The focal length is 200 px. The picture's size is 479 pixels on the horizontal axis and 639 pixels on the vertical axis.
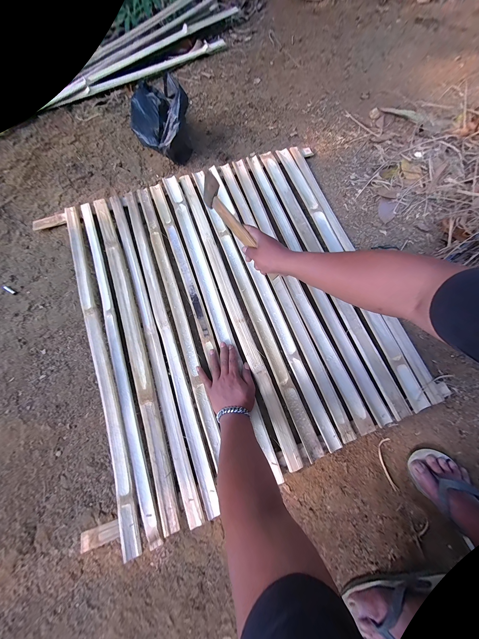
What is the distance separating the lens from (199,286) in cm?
57.3

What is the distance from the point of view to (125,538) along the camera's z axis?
38.5 centimetres

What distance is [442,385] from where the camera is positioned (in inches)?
20.24

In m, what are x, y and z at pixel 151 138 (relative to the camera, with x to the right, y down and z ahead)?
(-0.294, -0.604, 0.676)

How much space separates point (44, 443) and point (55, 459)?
4.8cm

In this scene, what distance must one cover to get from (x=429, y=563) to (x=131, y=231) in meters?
1.11

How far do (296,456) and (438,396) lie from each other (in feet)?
1.28

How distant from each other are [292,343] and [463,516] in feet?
1.60

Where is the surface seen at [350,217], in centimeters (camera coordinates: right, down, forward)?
(36.3, -33.2, 65.8)

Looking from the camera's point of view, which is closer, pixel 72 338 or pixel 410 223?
pixel 72 338

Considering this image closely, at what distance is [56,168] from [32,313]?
53.0 centimetres

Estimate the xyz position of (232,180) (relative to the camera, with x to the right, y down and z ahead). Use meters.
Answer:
(-0.022, -0.464, 0.674)

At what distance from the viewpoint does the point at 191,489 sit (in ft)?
1.39

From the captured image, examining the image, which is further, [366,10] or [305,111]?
[366,10]

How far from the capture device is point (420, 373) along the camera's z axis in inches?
20.22

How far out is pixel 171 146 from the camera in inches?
24.42

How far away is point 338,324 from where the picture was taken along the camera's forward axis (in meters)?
0.55

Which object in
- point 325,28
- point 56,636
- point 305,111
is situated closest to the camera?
point 56,636

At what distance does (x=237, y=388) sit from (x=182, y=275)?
13.82 inches

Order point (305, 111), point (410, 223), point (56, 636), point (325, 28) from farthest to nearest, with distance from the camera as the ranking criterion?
point (325, 28) > point (305, 111) > point (410, 223) > point (56, 636)

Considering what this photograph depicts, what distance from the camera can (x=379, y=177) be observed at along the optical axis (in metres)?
0.66

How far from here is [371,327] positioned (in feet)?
1.79
